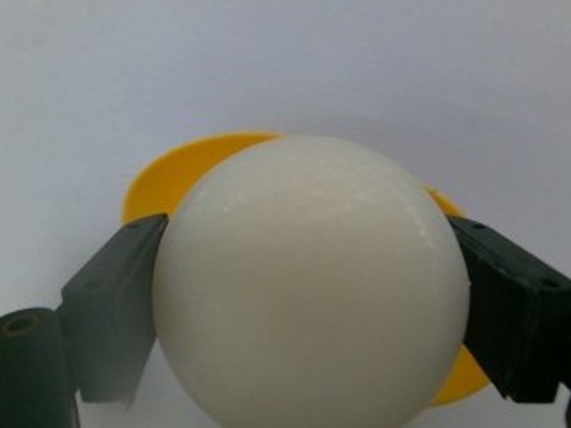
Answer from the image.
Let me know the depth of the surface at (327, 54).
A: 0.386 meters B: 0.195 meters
B
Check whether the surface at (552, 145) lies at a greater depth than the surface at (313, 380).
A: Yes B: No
A
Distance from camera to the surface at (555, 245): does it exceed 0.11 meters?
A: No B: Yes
B
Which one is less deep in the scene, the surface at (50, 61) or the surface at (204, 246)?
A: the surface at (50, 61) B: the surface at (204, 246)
B
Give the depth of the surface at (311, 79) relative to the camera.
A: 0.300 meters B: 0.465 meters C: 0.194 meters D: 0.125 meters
C
